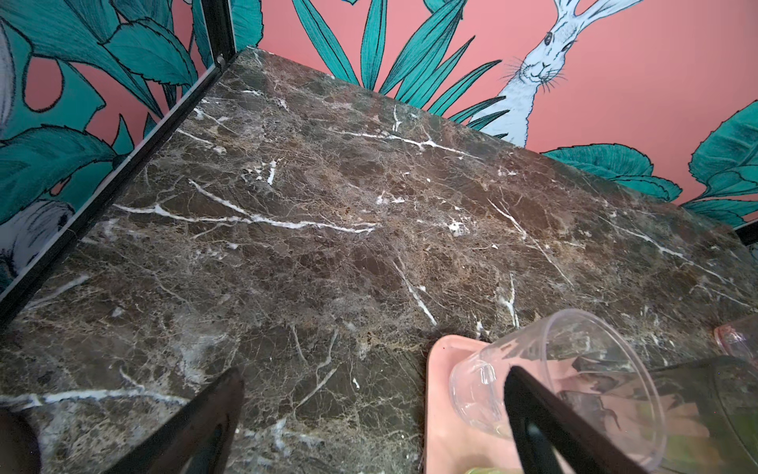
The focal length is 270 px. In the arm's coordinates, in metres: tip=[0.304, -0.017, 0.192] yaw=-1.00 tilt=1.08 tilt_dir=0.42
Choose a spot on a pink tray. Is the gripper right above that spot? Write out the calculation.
Pink tray: at (462, 448)
Where the gripper would land: (313, 408)
Gap right in the picture ≈ 0.141 m
Gap up in the picture ≈ -0.031 m
Picture right, in the arm's axes = (cos(yaw), sin(yaw)) = (cos(-1.00), sin(-1.00)) = (0.540, -0.841)
Picture up, in the arm's axes = (-sin(yaw), cos(yaw)) = (0.841, 0.540)
Move = gap right · picture right + gap up · picture up = 0.141 · (0.540, -0.841) + (-0.031) · (0.841, 0.540) = (0.050, -0.135) m
Target = tip + move = (0.304, -0.017) + (0.050, -0.135) = (0.354, -0.152) m
Distance to move = √(0.050² + (-0.135)²) = 0.144 m
Lined up (within 0.02 m)? 0.144 ≥ 0.02, so no
